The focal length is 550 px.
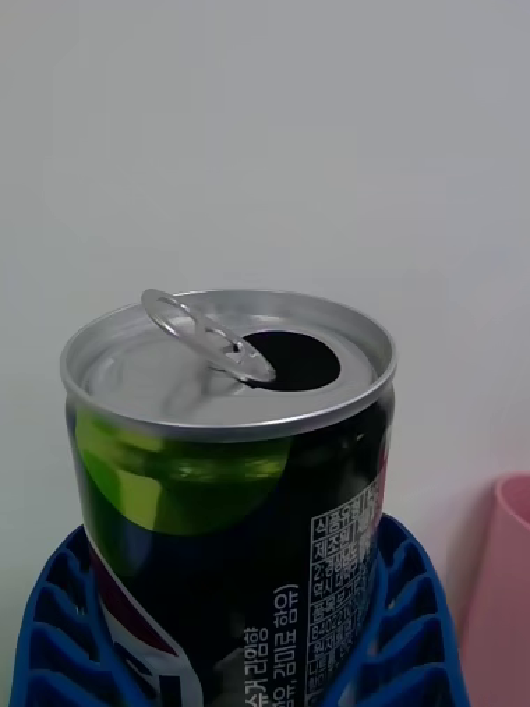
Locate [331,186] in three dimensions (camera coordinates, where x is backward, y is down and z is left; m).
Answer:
(-0.356, -0.109, -0.043)

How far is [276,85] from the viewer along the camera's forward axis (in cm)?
32.1

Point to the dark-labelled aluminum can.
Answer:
(232, 505)

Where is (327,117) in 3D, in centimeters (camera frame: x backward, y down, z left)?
(-34.2, -14.8, -3.9)

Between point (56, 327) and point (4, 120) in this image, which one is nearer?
point (4, 120)

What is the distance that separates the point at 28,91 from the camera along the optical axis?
0.862 ft

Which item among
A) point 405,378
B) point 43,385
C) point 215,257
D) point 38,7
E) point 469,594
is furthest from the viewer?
point 469,594

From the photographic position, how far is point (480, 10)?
372 mm

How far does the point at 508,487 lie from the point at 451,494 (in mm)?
63

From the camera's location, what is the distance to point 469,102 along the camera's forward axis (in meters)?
0.389

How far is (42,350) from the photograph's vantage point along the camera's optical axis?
0.981 feet

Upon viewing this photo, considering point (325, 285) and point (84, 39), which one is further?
point (325, 285)

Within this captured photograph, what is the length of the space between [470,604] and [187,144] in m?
0.485

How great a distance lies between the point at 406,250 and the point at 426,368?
0.328 feet

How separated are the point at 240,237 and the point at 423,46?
0.590ft

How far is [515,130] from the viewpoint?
41.6cm

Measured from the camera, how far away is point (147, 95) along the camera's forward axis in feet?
0.948

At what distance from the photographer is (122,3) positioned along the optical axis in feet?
0.891
